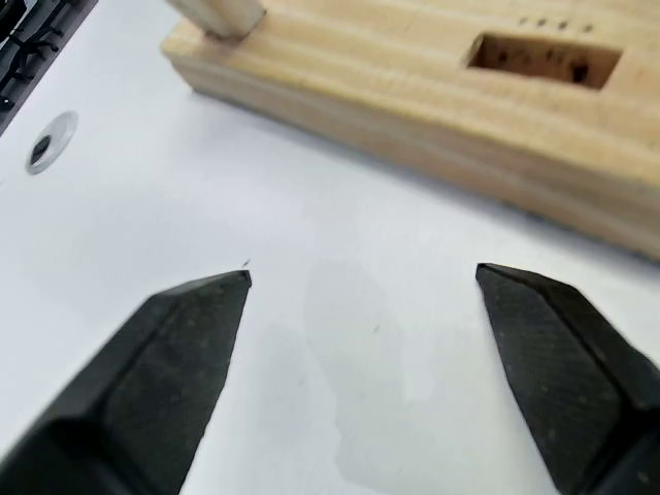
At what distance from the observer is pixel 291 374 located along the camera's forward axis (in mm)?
108

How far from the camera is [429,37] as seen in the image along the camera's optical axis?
0.109 meters

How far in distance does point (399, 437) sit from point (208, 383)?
57mm

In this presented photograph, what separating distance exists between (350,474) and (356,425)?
0.013 meters

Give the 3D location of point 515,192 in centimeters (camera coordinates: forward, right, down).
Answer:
(10.0, 5.6, -2.3)

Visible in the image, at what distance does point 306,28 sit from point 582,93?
109mm

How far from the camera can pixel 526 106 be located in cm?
8.9

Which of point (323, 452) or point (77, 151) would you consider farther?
point (77, 151)

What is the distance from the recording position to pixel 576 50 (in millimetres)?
93

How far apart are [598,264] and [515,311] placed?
0.039 m

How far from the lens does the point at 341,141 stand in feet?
0.451

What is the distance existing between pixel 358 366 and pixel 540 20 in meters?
0.125

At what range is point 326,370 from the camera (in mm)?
105

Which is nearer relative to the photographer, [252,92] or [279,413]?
[279,413]

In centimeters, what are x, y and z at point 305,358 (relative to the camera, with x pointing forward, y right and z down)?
(10.9, -1.2, 3.3)

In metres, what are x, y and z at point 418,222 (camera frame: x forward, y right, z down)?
(0.114, 0.029, -0.015)

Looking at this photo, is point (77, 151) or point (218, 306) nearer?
point (218, 306)

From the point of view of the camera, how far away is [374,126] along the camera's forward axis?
116mm

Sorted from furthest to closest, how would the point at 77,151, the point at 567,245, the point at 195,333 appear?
the point at 77,151, the point at 567,245, the point at 195,333

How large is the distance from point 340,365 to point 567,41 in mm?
123

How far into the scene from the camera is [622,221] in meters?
0.085

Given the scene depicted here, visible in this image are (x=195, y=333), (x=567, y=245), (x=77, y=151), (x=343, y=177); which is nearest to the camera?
(x=195, y=333)

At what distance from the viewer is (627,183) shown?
7.5cm
